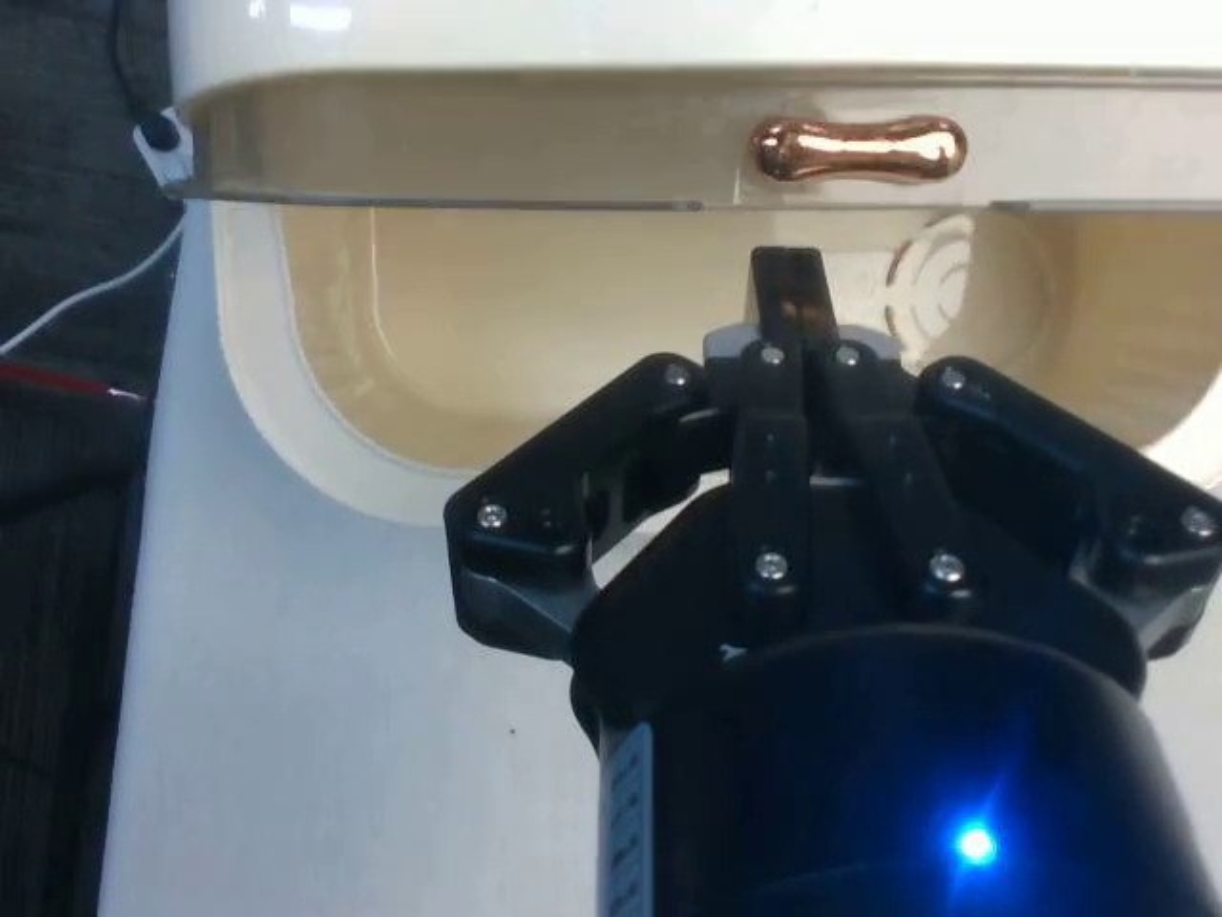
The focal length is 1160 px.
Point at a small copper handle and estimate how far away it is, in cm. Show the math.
Pixel: (854, 148)
Edges: (749, 149), (967, 149)
Apparent size = 967 − 749 = 218 px
True size ≈ 4.7 cm
Depth = focal length × true size / apparent size = 1160 × 4.7 / 218 = 25.0 cm
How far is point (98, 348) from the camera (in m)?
1.329
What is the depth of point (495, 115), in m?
0.252
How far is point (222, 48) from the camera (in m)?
0.247
